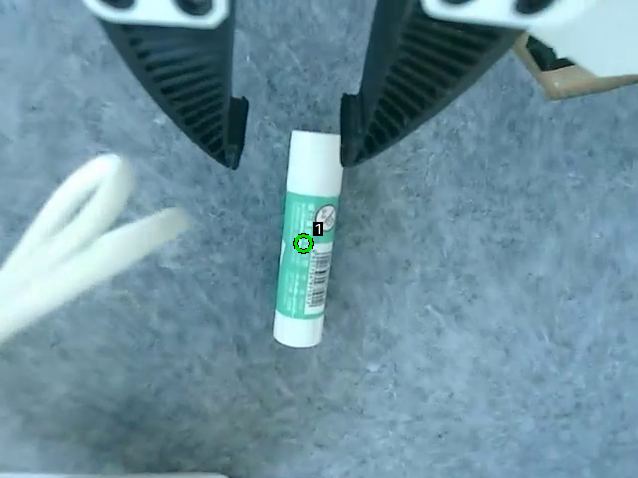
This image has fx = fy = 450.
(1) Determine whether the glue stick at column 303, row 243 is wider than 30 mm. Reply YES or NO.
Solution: NO
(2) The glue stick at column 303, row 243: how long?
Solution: 82 mm
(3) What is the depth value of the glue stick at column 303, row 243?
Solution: 162 mm
